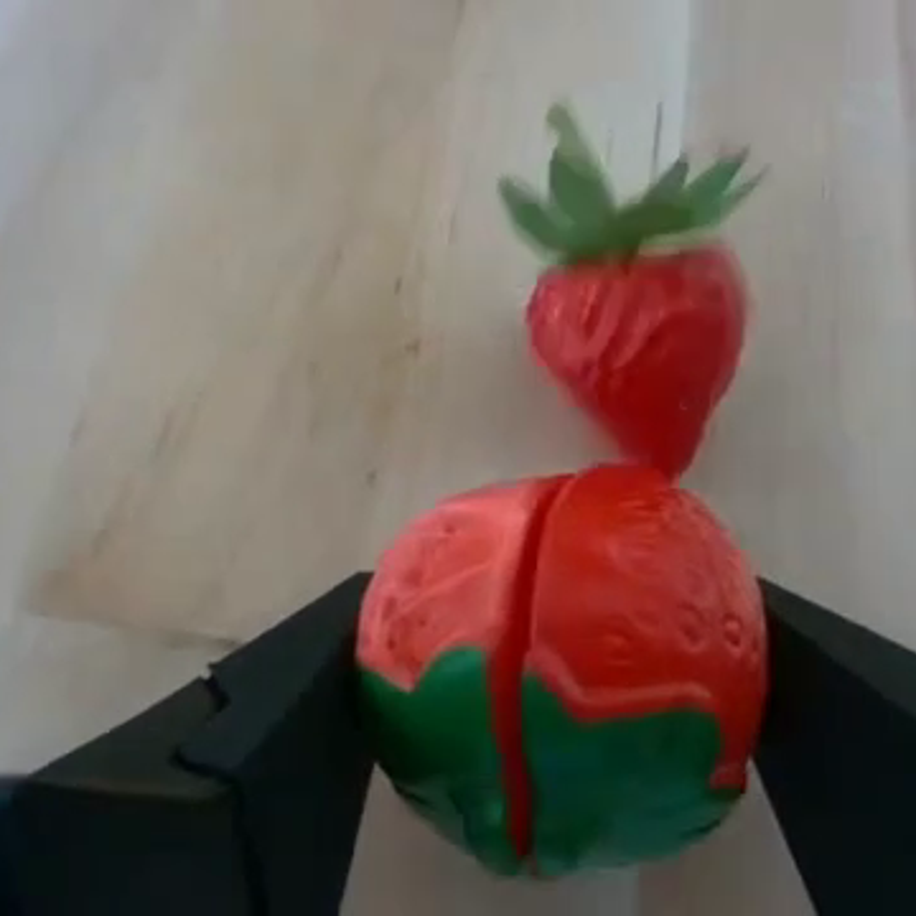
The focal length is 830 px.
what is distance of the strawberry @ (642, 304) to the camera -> roughly 10.5 centimeters
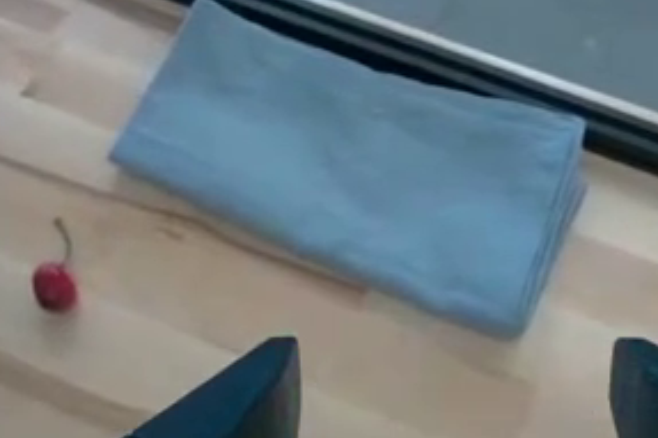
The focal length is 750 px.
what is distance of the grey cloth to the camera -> roughly 40.8 centimeters
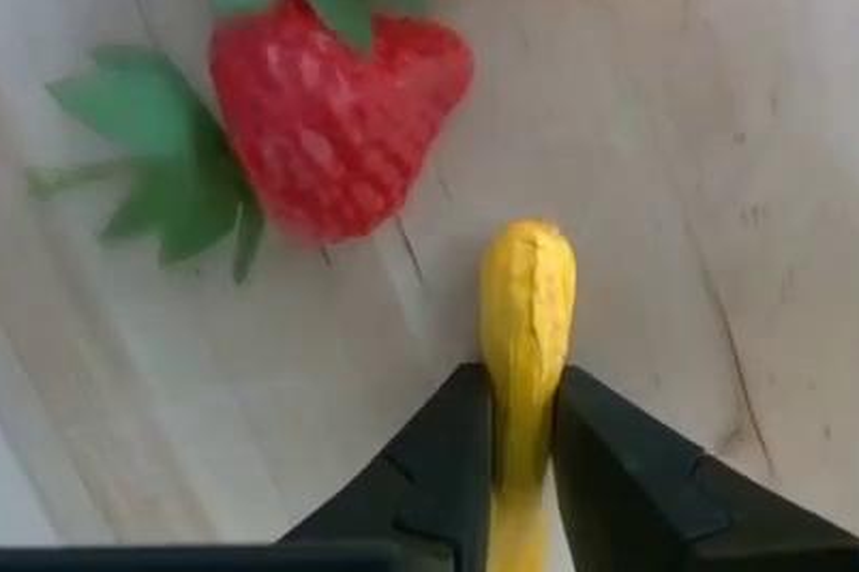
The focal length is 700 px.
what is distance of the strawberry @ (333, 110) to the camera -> roughly 7.6 centimeters
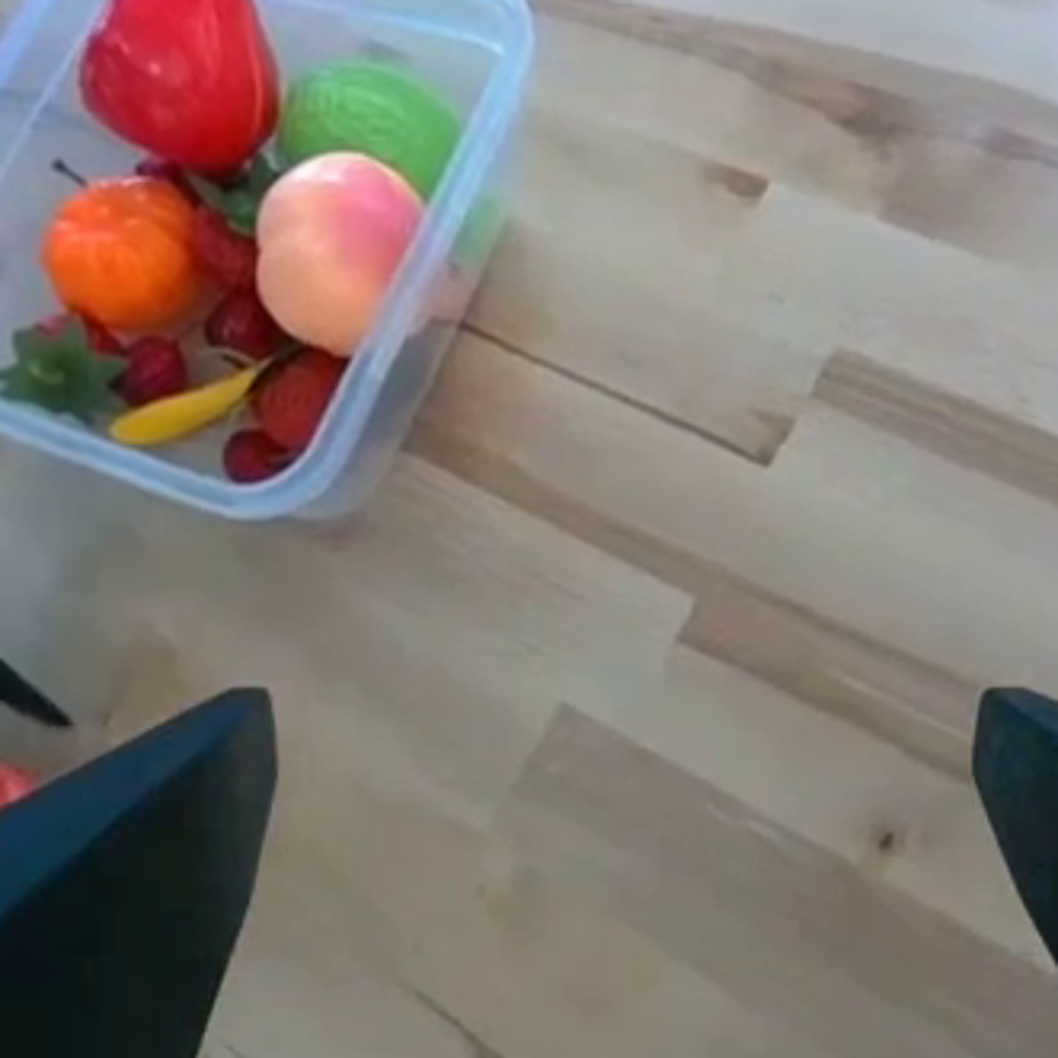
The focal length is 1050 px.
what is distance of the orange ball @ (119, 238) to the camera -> roughly 32.1 centimeters
